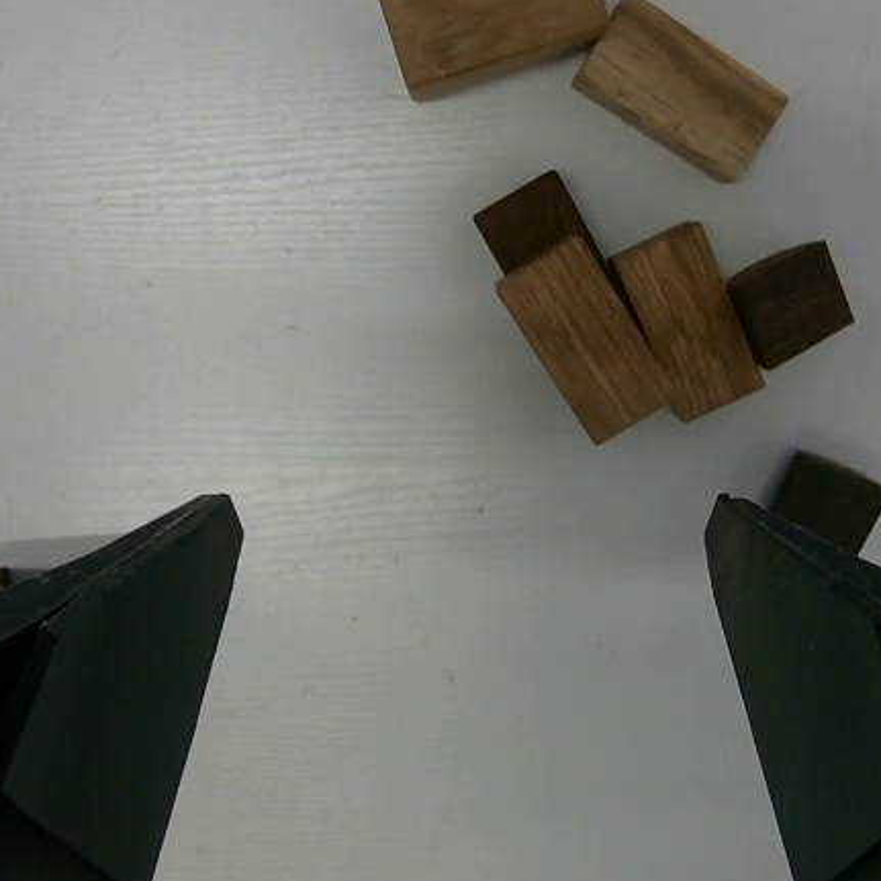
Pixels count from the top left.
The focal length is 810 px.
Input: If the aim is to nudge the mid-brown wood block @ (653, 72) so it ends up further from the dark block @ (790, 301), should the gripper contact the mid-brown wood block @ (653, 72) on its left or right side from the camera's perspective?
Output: right
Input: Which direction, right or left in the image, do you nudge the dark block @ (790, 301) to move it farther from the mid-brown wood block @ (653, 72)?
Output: right
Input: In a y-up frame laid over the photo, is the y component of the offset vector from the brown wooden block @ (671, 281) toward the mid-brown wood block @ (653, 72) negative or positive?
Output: positive
